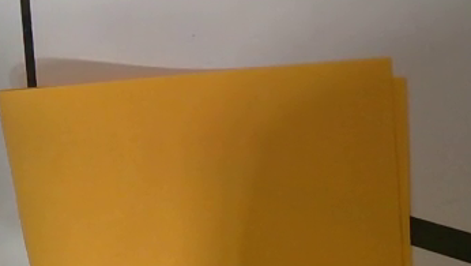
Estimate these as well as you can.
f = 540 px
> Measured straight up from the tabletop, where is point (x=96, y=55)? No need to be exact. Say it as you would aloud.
Zero millimetres.
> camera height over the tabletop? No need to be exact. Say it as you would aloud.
Sixty-six millimetres.
